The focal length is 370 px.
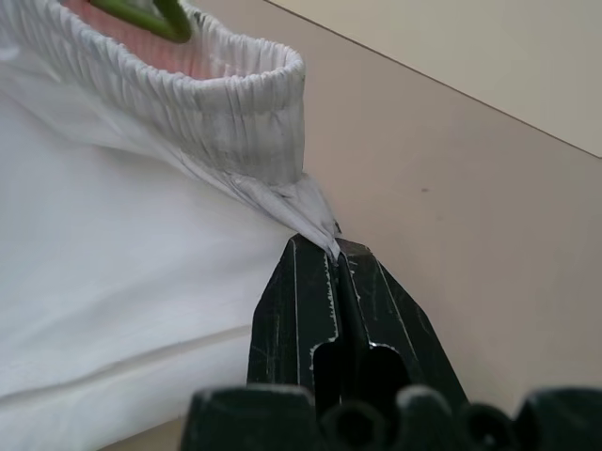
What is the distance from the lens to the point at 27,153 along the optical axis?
0.155m

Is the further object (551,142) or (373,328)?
(551,142)

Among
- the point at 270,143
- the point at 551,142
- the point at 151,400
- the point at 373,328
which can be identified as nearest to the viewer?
the point at 373,328

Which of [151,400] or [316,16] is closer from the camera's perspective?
[151,400]

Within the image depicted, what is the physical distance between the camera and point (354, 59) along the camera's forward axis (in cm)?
22.6

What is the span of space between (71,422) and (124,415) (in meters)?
0.018

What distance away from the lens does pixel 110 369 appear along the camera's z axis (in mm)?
129

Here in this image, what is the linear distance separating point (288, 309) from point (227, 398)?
2.0 centimetres

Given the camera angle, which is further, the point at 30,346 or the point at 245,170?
the point at 30,346

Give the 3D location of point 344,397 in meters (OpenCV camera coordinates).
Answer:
(0.008, 0.029, 0.062)

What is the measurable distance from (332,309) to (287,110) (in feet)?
0.145

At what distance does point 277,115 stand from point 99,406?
115 millimetres

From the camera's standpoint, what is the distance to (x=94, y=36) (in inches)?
3.46

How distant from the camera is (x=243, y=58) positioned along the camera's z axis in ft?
0.312

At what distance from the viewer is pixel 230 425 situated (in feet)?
0.149

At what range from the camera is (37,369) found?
131mm

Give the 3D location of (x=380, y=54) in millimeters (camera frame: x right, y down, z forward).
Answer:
(51, -106, 230)

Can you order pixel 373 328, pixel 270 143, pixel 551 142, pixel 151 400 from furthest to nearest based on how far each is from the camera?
pixel 551 142, pixel 151 400, pixel 270 143, pixel 373 328

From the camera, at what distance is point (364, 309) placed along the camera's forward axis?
0.210 feet

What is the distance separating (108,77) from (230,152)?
0.125 feet

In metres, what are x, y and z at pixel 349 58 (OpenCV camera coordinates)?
(0.031, -0.101, 0.226)

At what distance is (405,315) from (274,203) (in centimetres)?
3.7

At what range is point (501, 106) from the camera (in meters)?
0.214
